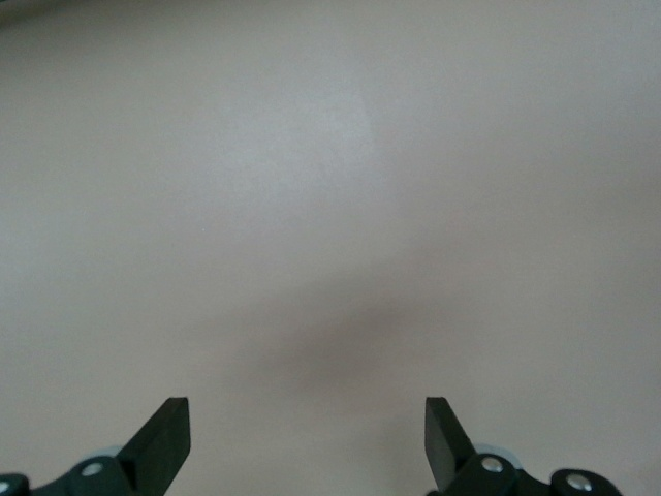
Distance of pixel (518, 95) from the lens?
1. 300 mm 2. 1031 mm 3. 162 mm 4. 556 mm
4.
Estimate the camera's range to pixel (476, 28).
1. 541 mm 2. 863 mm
1.
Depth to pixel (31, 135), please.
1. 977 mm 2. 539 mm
2.
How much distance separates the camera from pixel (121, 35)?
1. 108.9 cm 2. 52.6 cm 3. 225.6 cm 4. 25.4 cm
2.
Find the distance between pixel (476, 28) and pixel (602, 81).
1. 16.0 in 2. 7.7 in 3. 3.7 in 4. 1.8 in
2.
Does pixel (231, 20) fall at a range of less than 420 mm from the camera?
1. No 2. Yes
1.
